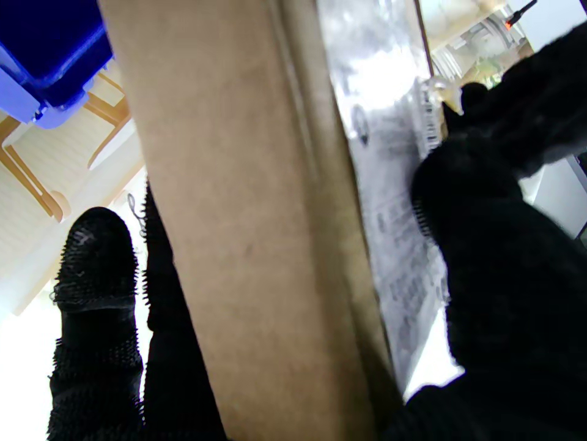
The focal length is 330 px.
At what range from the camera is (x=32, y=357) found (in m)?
0.431

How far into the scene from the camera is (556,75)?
14.4 centimetres

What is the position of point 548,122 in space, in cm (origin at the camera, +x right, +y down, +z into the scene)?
(9.7, -3.7, 13.4)

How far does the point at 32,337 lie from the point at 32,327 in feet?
0.044

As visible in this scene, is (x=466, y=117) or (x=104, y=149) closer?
(x=466, y=117)

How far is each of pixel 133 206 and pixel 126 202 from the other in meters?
0.013

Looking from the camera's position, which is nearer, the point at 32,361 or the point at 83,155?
the point at 32,361

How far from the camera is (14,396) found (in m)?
0.413

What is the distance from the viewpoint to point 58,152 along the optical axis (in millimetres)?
487

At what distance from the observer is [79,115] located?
0.503 metres

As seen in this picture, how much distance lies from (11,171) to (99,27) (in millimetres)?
400

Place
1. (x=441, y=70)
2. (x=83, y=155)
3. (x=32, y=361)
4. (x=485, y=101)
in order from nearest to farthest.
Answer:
1. (x=485, y=101)
2. (x=32, y=361)
3. (x=83, y=155)
4. (x=441, y=70)

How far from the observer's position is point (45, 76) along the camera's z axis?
0.190m

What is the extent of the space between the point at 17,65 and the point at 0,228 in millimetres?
417

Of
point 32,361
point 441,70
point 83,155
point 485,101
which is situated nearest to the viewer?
point 485,101

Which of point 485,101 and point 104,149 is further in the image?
point 104,149

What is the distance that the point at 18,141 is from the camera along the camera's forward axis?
1.566ft

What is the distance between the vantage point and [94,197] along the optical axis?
488 mm

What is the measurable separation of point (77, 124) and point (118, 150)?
0.076 metres

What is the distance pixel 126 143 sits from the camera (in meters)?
0.515

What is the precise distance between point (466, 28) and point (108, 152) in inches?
42.50

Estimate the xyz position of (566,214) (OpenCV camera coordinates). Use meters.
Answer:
(1.551, -0.036, 2.015)

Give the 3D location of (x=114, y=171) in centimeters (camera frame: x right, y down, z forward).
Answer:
(-28.1, -7.6, 50.2)
